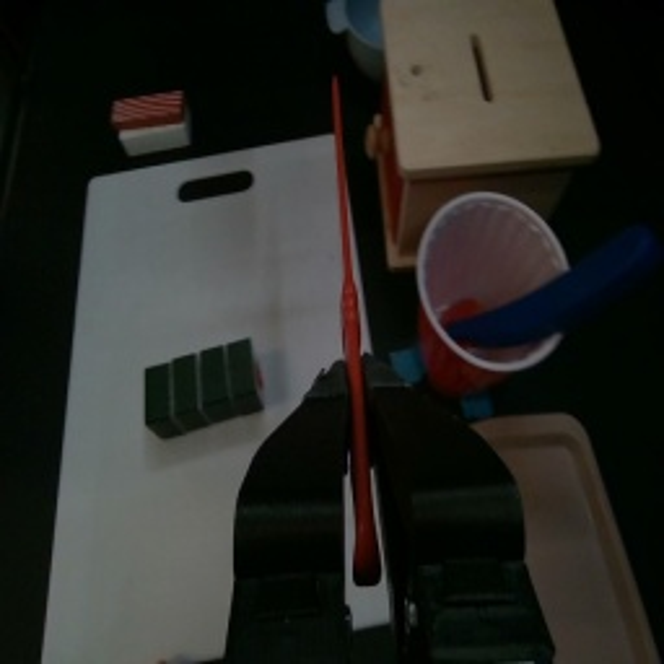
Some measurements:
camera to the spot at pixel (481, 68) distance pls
around 343 millimetres
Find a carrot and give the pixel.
not found
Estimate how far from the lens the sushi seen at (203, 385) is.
around 316 millimetres
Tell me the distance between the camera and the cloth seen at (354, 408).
not in the image
